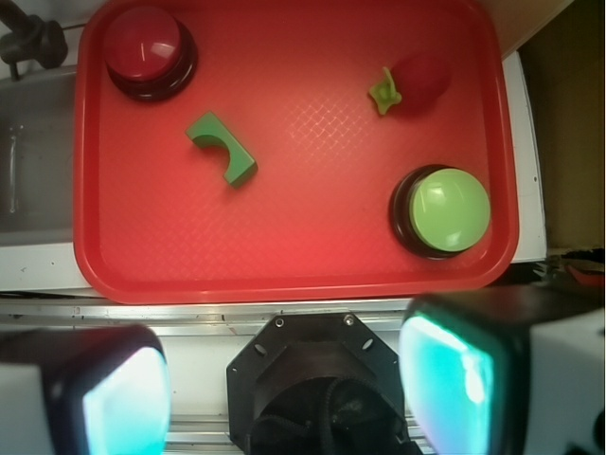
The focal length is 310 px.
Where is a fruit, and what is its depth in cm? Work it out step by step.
Pixel: (417, 80)
Opposite edges: (375, 100), (448, 67)
Span in pixels = sqrt((448 - 375)**2 + (100 - 67)**2) = 80 px
True span ~ 7.1 cm
Depth = focal length * true span / span in pixels = 310 * 7.1 / 80 = 27.5 cm
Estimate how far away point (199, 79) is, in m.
0.30
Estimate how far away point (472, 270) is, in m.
0.29
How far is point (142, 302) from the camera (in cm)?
28.4
